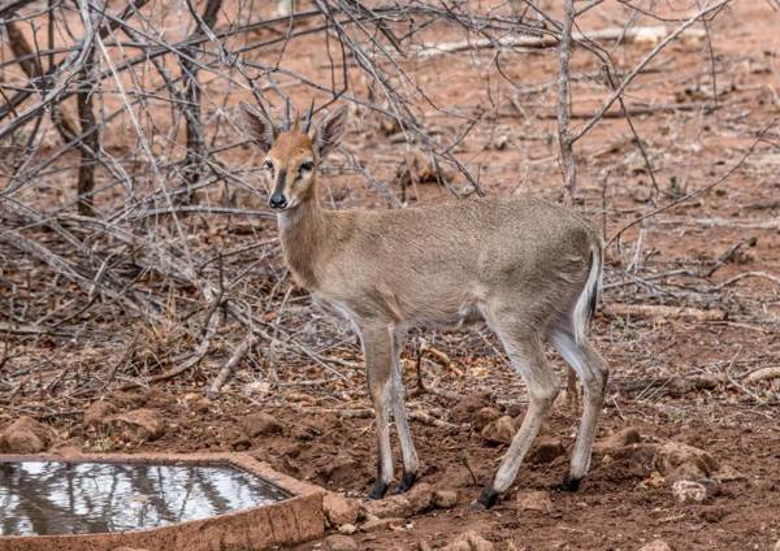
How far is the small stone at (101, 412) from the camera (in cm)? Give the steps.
Endpoints: (85, 424), (108, 401)
Real size ≈ 17.2 cm
Size in the image = √((108 − 85)² + (424 − 401)²) = 33 px
Focal length ≈ 2830 px
Distance from the camera = focal length × real size / size in the image = 2830 × 17.2 / 33 = 1475.0 cm
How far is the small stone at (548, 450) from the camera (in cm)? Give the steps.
Endpoints: (530, 450), (565, 450)
Real size ≈ 16.9 cm
Size in the image = 565 − 530 = 35 px
Distance from the camera = focal length × real size / size in the image = 2830 × 16.9 / 35 = 1366.5 cm
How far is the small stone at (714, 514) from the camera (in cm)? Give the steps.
Endpoints: (698, 515), (729, 513)
Real size ≈ 12.8 cm
Size in the image = √((729 − 698)² + (515 − 513)²) = 31 px
Distance from the camera = focal length × real size / size in the image = 2830 × 12.8 / 31 = 1168.5 cm
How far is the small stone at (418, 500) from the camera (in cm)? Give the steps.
Endpoints: (420, 482), (420, 513)
Real size ≈ 13.4 cm
Size in the image = 513 − 482 = 31 px
Distance from the camera = focal length × real size / size in the image = 2830 × 13.4 / 31 = 1223.3 cm
